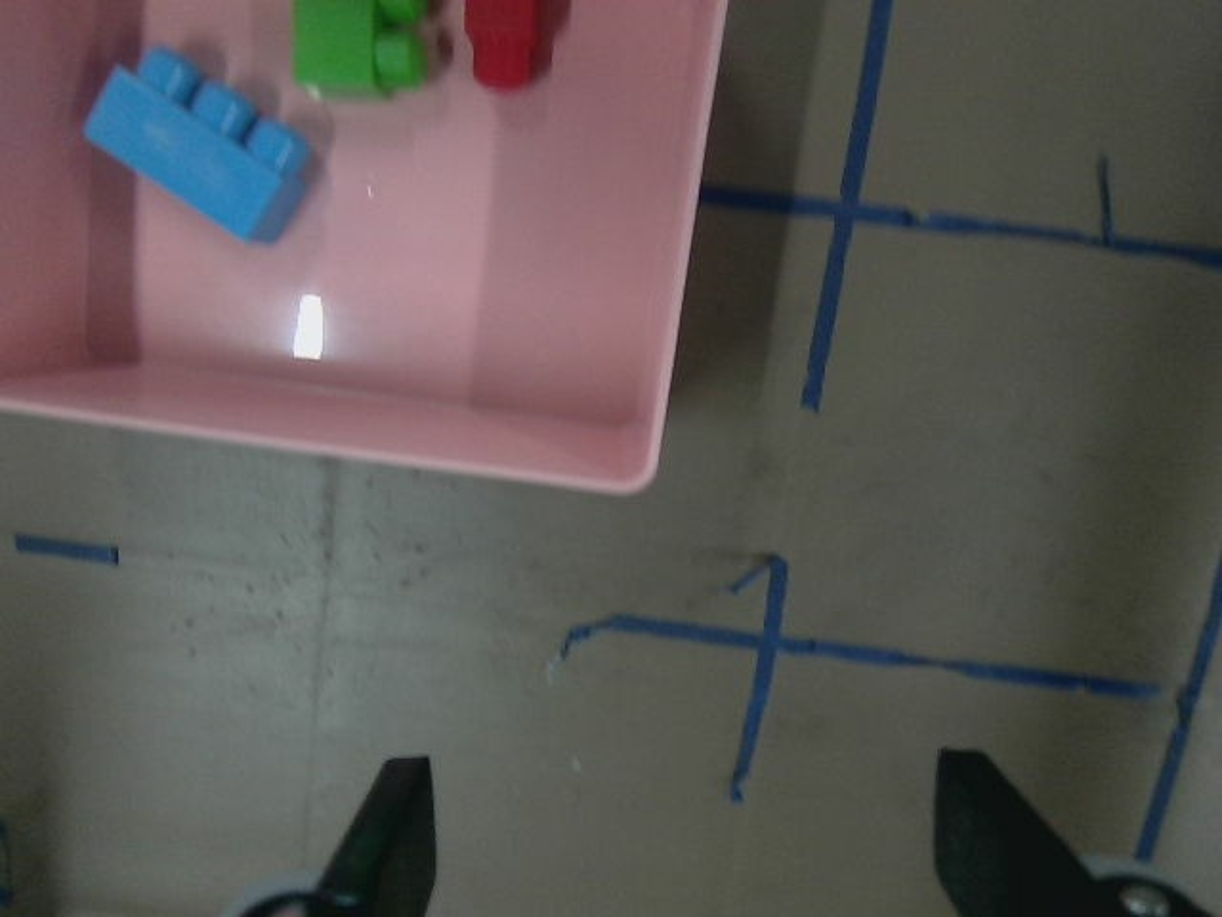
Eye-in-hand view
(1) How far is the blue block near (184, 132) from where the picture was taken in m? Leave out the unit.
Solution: 0.422
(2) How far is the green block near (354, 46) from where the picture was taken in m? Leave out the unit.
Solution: 0.410
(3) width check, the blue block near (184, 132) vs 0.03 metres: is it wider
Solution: yes
